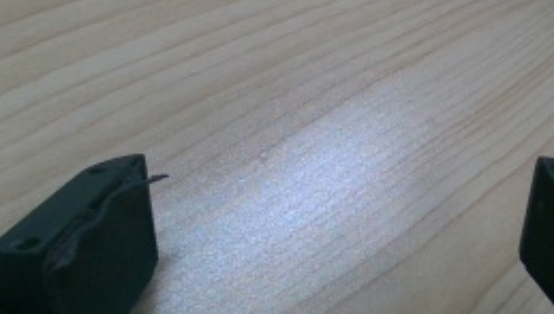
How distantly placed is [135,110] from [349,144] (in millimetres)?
60

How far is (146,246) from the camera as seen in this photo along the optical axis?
91 mm

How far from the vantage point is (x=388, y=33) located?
16.4cm

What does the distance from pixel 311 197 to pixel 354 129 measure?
0.091 feet

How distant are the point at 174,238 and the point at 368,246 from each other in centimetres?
4.8

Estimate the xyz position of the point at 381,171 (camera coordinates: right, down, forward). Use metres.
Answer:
(0.030, 0.004, 0.130)

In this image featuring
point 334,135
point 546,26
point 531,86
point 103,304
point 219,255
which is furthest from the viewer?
point 546,26

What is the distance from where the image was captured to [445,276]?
11.4cm

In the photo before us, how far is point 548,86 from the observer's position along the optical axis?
162 mm

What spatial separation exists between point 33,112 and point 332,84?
0.084 metres

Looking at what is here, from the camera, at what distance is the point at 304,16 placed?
0.531 feet

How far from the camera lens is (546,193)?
0.282ft

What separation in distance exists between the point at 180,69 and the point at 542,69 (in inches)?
5.06

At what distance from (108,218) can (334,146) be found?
7.2 cm

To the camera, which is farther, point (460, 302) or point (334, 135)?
point (334, 135)

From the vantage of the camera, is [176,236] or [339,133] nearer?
[176,236]

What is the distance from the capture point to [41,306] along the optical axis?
0.064m

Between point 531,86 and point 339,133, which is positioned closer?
point 339,133

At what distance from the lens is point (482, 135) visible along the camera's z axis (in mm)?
143

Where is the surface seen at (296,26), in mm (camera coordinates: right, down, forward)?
(7, -43, 158)

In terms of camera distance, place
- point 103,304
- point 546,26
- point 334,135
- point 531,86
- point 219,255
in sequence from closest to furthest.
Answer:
point 103,304 < point 219,255 < point 334,135 < point 531,86 < point 546,26

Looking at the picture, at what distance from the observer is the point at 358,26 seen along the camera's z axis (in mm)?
163

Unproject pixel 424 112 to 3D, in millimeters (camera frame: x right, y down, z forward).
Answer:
(47, -14, 145)
